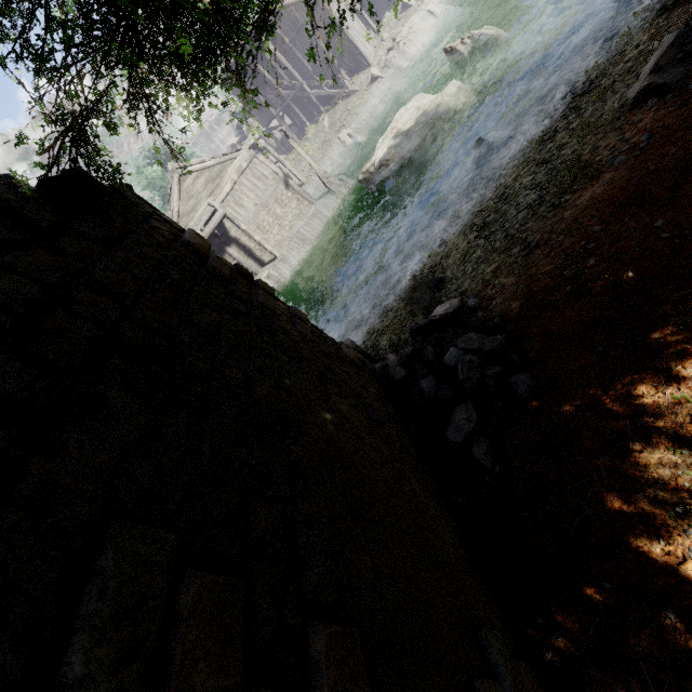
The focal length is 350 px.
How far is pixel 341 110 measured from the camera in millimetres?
32312

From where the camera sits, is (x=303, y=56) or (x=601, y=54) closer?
(x=601, y=54)

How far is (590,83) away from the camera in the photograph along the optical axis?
9.38 meters

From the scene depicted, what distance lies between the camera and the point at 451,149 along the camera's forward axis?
16.4 metres

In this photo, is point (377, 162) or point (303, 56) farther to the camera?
point (303, 56)

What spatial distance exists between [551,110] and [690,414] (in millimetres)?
10766

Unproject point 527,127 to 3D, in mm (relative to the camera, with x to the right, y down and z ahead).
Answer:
(5925, -7164, 11320)

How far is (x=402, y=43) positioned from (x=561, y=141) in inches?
1082

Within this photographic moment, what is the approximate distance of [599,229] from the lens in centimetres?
578

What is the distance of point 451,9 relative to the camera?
26.4 m

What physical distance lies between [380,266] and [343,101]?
26.0 meters

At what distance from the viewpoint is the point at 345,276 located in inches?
713

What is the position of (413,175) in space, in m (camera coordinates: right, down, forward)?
(3.54, -8.93, 18.14)

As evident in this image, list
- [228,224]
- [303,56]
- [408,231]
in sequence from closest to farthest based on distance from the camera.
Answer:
[408,231] < [228,224] < [303,56]

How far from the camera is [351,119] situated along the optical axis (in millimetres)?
30422

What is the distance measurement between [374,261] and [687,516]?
14.1 metres

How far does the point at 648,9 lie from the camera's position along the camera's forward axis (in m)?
9.48

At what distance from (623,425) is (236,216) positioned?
26830 millimetres

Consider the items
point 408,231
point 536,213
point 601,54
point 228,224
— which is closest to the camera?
point 536,213

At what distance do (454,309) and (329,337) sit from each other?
299cm

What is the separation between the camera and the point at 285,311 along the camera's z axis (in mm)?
5992

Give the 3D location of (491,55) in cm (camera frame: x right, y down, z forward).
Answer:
(772, -1542, 1838)

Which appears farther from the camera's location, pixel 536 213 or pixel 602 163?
pixel 536 213
